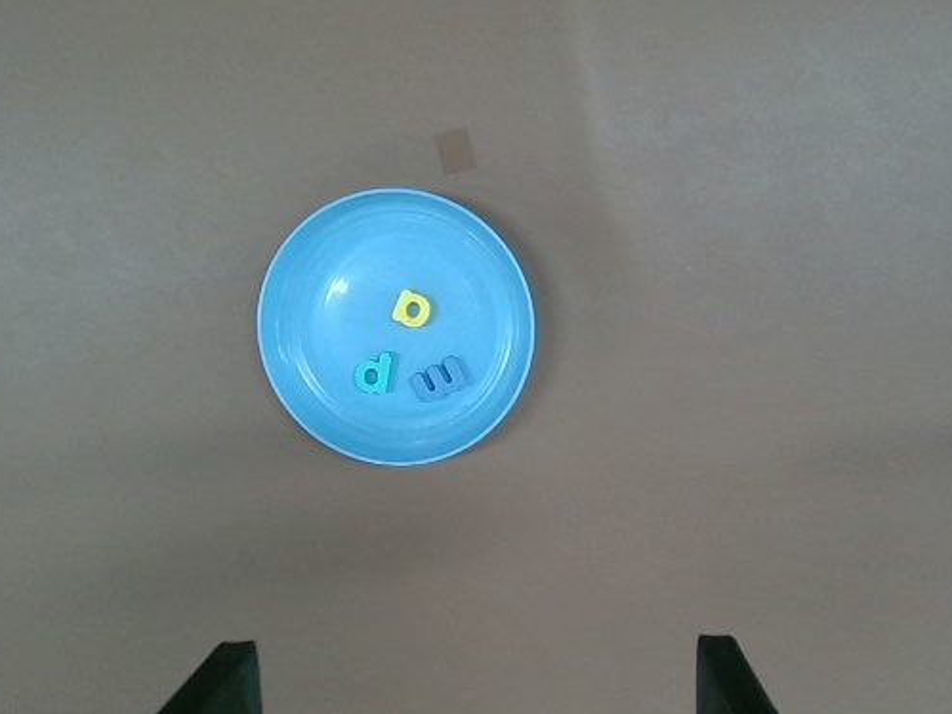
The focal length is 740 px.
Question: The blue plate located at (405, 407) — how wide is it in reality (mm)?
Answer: I'd say 196 mm.

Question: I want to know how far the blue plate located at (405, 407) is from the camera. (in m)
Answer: Roughly 0.553 m.

